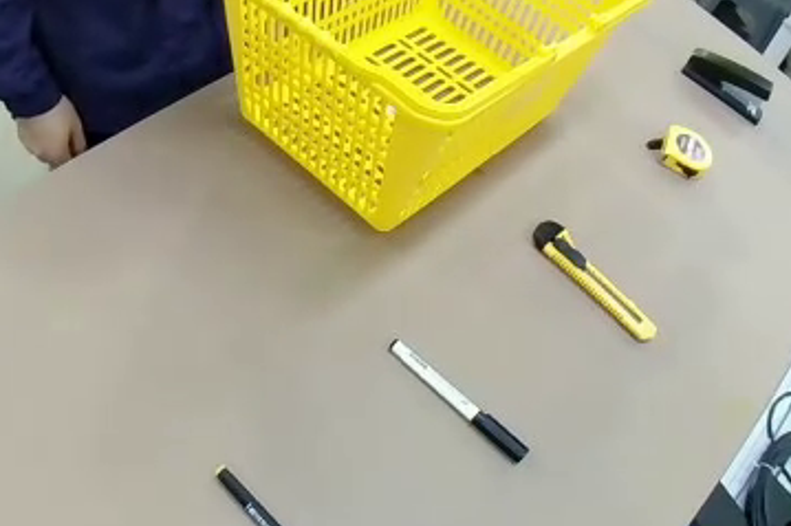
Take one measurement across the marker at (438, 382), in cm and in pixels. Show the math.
Physical size ≈ 13.7 cm
Edges: (392, 342), (523, 457)
Apparent size = √((523 − 392)² + (457 − 342)²) = 174 px
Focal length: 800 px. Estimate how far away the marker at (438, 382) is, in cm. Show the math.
Depth = focal length × physical size ÷ apparent size = 800 × 13.7 ÷ 174 = 63.0 cm
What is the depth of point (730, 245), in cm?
74.4
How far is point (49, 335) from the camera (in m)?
0.602
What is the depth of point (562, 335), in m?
0.662
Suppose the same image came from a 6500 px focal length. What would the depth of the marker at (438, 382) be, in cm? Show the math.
Depth = focal length × physical size ÷ apparent size = 6500 × 13.7 ÷ 174 = 511.8 cm
